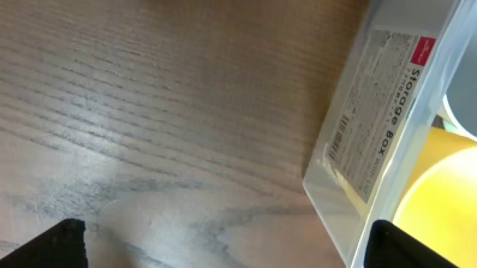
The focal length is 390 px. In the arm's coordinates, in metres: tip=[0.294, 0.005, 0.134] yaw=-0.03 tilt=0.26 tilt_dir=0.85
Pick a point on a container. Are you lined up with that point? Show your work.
Container: at (411, 41)
Spot straight below the gripper: (178, 97)
Error right in the picture ≈ 0.102 m
Error up in the picture ≈ 0.039 m
Picture right, in the arm's axes = (cos(yaw), sin(yaw)) = (cos(-0.03), sin(-0.03)) = (1.000, -0.030)
Picture up, in the arm's axes = (-sin(yaw), cos(yaw)) = (0.030, 1.000)
Move = error right × picture right + error up × picture up = 0.102 × (1.000, -0.030) + 0.039 × (0.030, 1.000) = (0.103, 0.036) m
New position = tip + move = (0.294, 0.005) + (0.103, 0.036) = (0.397, 0.041) m
Length of the move = √(0.103² + 0.036²) = 0.109 m
Lined up (within 0.02 m)? 0.109 ≥ 0.02, so no
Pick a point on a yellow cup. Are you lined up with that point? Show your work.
Yellow cup: at (466, 210)
Spot straight below the gripper: (178, 97)
Error right in the picture ≈ 0.146 m
Error up in the picture ≈ -0.050 m
Picture right, in the arm's axes = (cos(yaw), sin(yaw)) = (cos(-0.03), sin(-0.03)) = (1.000, -0.030)
Picture up, in the arm's axes = (-sin(yaw), cos(yaw)) = (0.030, 1.000)
Move = error right × picture right + error up × picture up = 0.146 × (1.000, -0.030) + (-0.050) × (0.030, 1.000) = (0.144, -0.054) m
New position = tip + move = (0.294, 0.005) + (0.144, -0.054) = (0.438, -0.049) m
Length of the move = √(0.144² + (-0.054)²) = 0.154 m
Lined up (within 0.02 m)? 0.154 ≥ 0.02, so no
